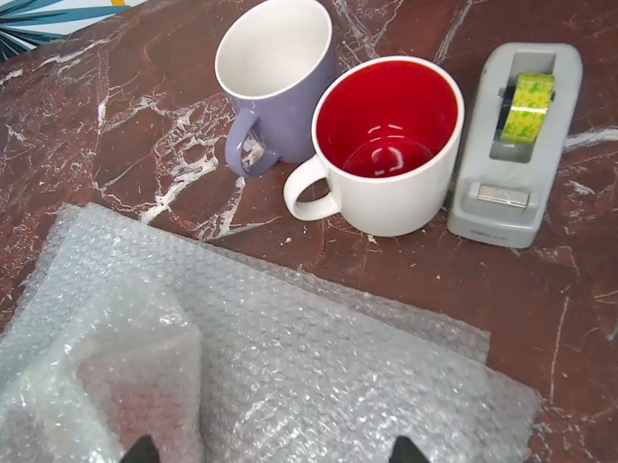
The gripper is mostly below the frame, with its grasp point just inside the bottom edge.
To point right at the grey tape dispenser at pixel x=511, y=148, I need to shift 15.1 cm to the right and 3.4 cm up.
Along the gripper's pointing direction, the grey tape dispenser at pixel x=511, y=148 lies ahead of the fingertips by 17.4 cm.
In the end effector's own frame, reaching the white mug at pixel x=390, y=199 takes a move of 7.0 cm to the right, 1.2 cm up and 14.6 cm forward.
